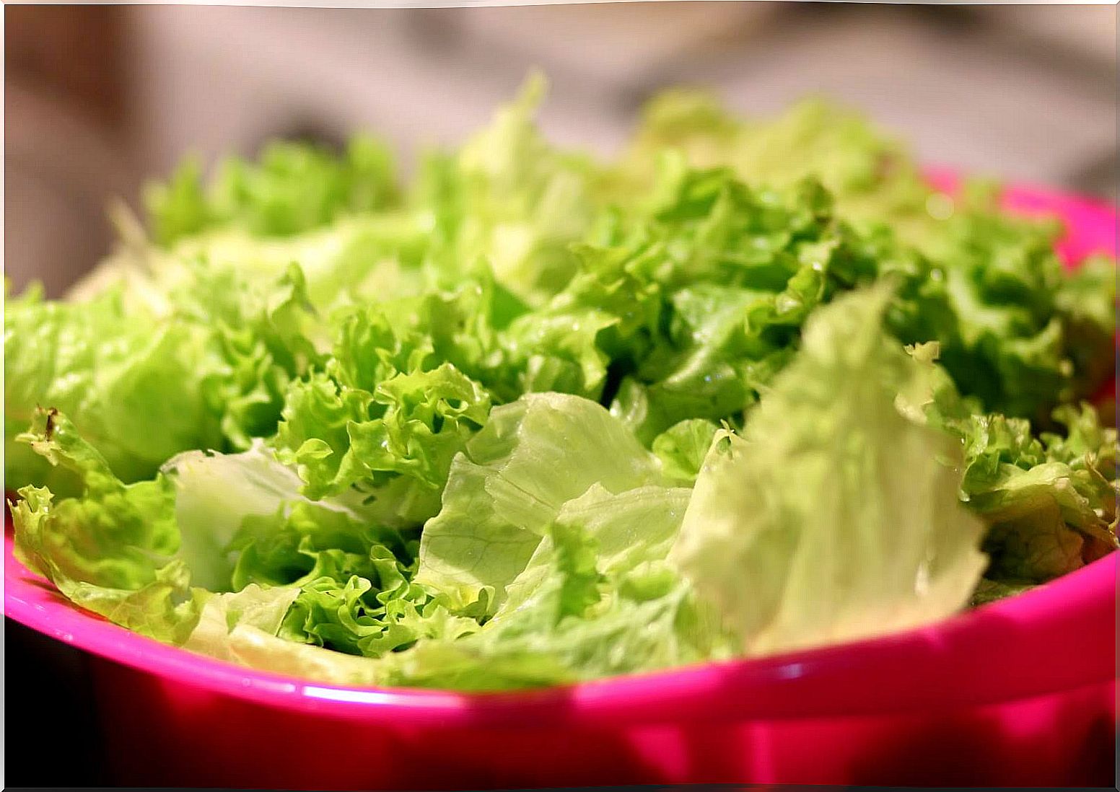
From this photo, how wide is the chopped lettuce piece @ 831,500 (mm)? Roughly is fine. Spell it out.

Sixty-four millimetres

Could you figure out which of the chopped lettuce piece @ 831,500 and the curly lettuce leaf @ 275,192 is farther away?

The curly lettuce leaf

